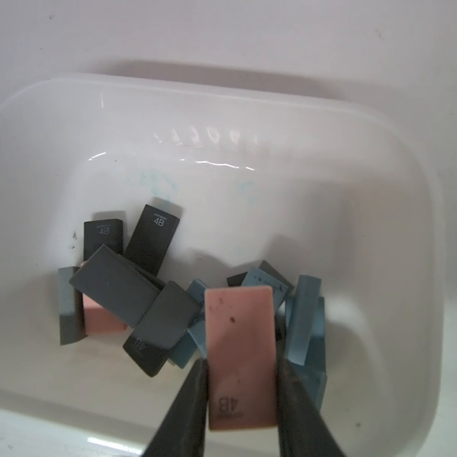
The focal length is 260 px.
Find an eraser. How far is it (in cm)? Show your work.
Location: (238, 324)
Endpoints: (206, 360), (276, 356)
Apparent size = √((276 − 206)² + (360 − 356)²) = 70 px
Actual size ≈ 2.4 cm
Depth = focal length × actual size / apparent size = 260 × 2.4 / 70 = 8.9 cm
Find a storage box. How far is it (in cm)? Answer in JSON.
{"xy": [3, 166], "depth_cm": 15.1}
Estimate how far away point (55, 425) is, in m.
0.111
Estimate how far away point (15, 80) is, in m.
0.223
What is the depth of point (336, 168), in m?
0.168
